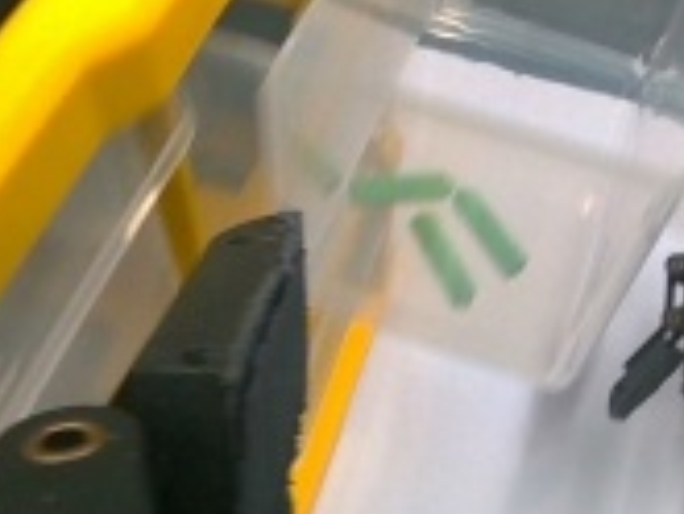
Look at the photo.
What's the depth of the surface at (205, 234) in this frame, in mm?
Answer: 187 mm
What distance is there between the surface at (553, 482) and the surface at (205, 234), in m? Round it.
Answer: 0.28 m
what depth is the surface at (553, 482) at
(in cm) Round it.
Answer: 41 cm
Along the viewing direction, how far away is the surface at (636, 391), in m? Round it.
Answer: 0.36 m
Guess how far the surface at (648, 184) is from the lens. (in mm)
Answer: 139 mm
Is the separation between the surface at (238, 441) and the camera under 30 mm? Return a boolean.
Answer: false
